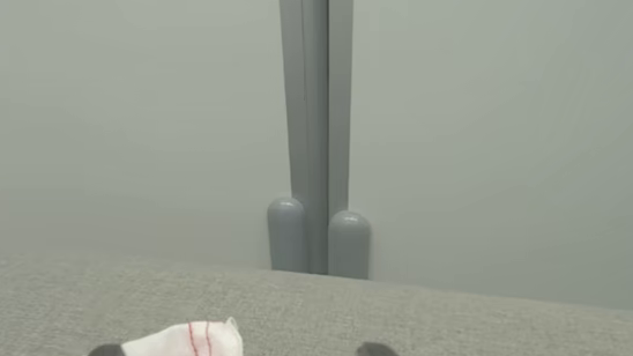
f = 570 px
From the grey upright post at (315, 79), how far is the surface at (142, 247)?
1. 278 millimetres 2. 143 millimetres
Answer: 1.
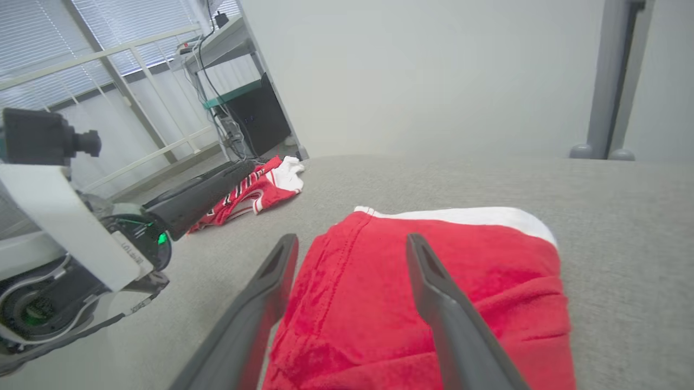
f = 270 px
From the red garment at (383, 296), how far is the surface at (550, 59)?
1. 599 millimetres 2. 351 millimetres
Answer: 1.
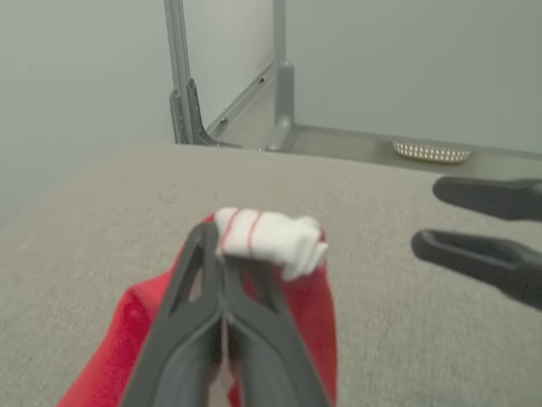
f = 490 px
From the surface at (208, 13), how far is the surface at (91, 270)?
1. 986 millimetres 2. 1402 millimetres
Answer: 1.
